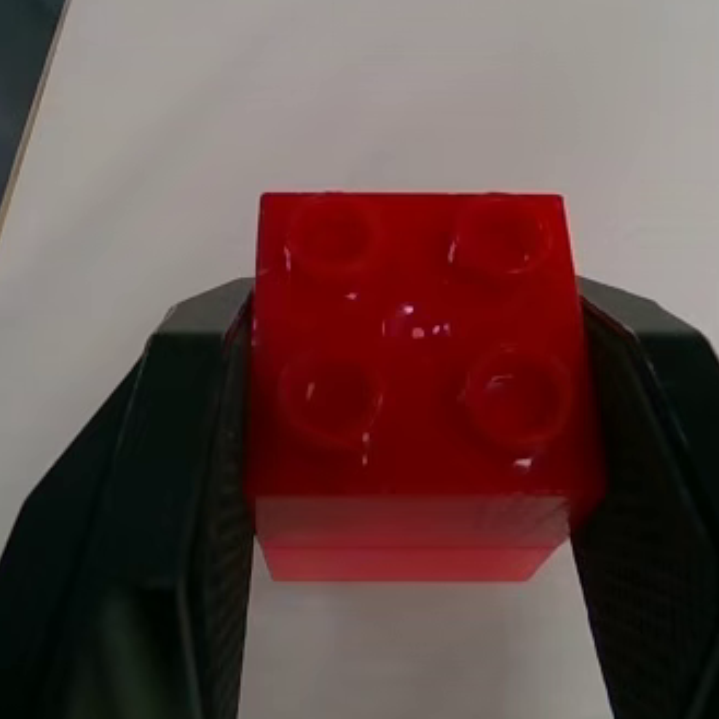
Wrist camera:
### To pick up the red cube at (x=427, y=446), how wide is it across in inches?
Around 1.2in, I'd say.

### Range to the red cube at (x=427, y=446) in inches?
Maybe 3.0in.

